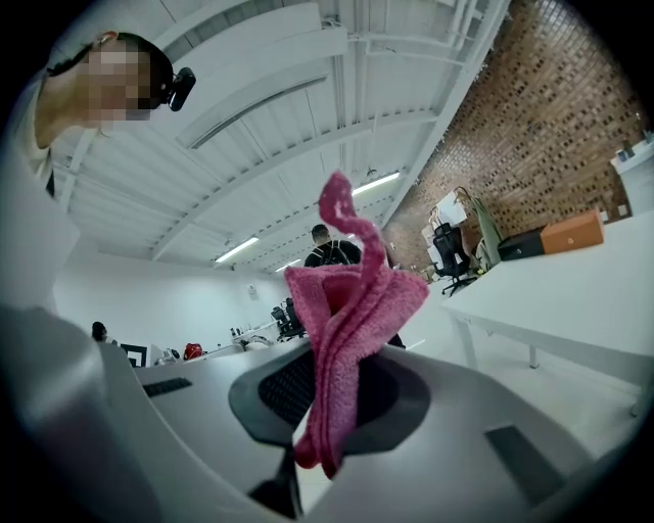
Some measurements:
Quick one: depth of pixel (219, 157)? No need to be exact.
It's about 143cm away.
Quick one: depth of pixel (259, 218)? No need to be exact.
It's about 306cm away.
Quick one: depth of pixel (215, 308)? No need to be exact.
It's about 320cm away.
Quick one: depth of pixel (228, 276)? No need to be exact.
It's about 418cm away.
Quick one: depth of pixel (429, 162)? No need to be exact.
It's about 249cm away.
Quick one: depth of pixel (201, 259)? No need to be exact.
It's about 333cm away.
